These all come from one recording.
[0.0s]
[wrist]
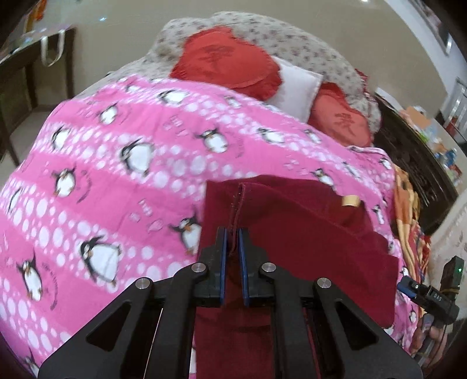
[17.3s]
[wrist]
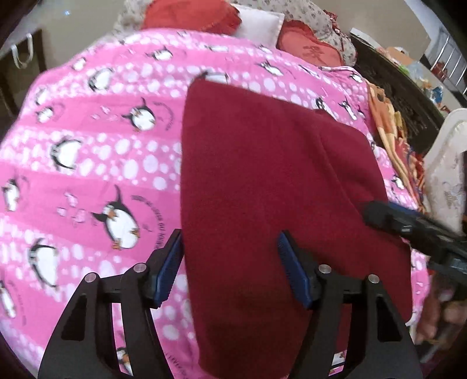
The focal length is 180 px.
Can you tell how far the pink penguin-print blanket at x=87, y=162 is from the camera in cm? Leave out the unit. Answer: 15.9
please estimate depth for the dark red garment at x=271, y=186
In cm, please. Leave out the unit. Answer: 12.4
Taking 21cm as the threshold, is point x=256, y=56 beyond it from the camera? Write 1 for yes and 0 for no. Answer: 1
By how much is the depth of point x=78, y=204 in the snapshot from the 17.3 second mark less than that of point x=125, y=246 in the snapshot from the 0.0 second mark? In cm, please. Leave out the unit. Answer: 3.3
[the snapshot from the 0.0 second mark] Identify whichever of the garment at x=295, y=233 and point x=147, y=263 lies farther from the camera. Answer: point x=147, y=263
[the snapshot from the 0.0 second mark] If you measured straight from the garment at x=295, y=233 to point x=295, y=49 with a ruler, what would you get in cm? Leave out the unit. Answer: 87.1
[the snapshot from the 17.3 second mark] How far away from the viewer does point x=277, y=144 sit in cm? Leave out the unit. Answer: 13.9
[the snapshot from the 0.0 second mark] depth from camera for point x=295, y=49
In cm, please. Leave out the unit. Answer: 61.2
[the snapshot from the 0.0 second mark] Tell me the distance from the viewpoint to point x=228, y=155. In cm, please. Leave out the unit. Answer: 24.7
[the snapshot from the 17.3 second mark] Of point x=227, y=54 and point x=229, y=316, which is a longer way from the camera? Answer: point x=227, y=54
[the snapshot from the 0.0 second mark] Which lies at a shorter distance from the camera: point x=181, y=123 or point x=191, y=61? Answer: point x=181, y=123
